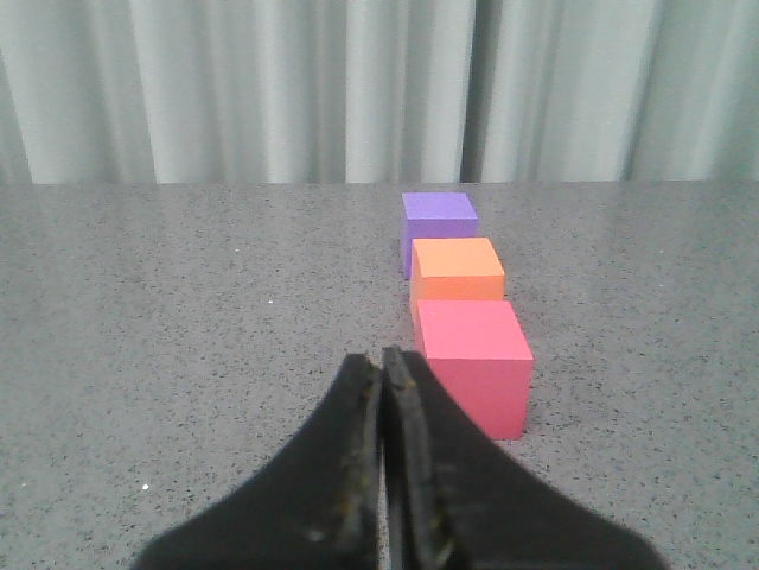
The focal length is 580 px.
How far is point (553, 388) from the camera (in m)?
0.392
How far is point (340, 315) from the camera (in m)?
0.465
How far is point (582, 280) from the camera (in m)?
0.520
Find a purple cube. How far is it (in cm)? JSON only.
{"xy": [435, 214], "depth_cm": 49.9}
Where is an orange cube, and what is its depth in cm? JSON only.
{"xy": [452, 267], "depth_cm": 41.2}
